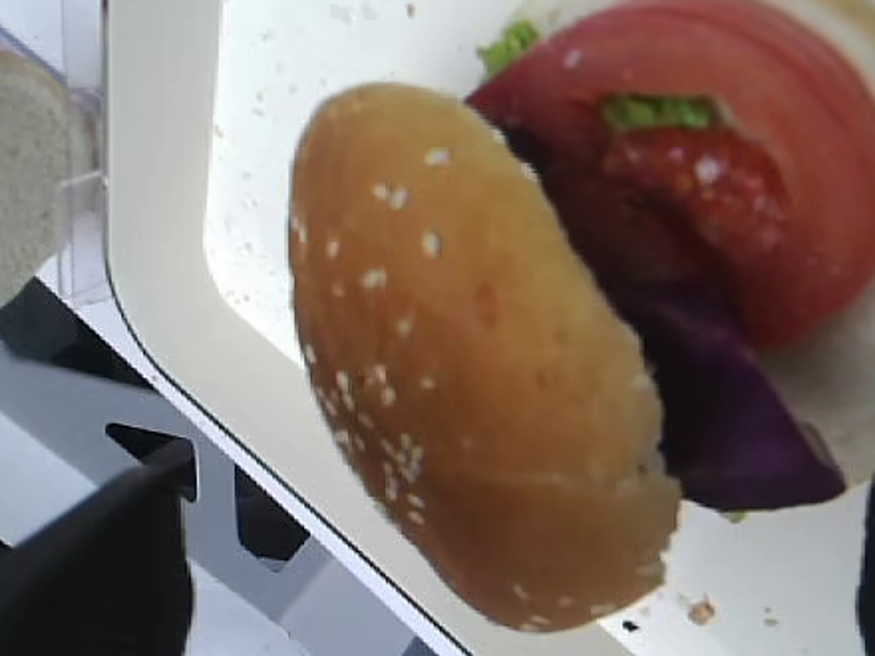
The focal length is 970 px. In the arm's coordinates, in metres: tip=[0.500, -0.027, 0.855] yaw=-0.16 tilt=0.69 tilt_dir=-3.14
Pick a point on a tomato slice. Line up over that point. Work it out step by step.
Tomato slice: pixel (784, 191)
Spot straight below the gripper: (539, 532)
Gap right in the picture ~ 0.006 m
Gap up in the picture ~ 0.032 m
Picture right, in the arm's axes = (cos(yaw), sin(yaw)) = (cos(-0.16), sin(-0.16)) = (0.987, -0.159)
Picture up, in the arm's axes = (-sin(yaw), cos(yaw)) = (0.159, 0.987)
Move = gap right * picture right + gap up * picture up = 0.006 * (0.987, -0.159) + 0.032 * (0.159, 0.987) = (0.011, 0.031) m
New position = tip + move = (0.500, -0.027) + (0.011, 0.031) = (0.511, 0.004) m
Length of the move = sqrt(0.011**2 + 0.031**2) = 0.033 m
Lined up to begin with (within 0.02 m)? 0.033 >= 0.02, so no
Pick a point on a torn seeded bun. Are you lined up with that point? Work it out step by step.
Torn seeded bun: pixel (484, 386)
Spot straight below the gripper: (539, 532)
Gap right in the picture ~ -0.009 m
Gap up in the picture ~ 0.018 m
Picture right, in the arm's axes = (cos(yaw), sin(yaw)) = (cos(-0.16), sin(-0.16)) = (0.987, -0.159)
Picture up, in the arm's axes = (-sin(yaw), cos(yaw)) = (0.159, 0.987)
Move = gap right * picture right + gap up * picture up = -0.009 * (0.987, -0.159) + 0.018 * (0.159, 0.987) = (-0.006, 0.019) m
New position = tip + move = (0.500, -0.027) + (-0.006, 0.019) = (0.494, -0.008) m
Length of the move = sqrt((-0.006)**2 + 0.019**2) = 0.01992 m
Lined up (within 0.02 m)? 0.01992 < 0.02, so yes
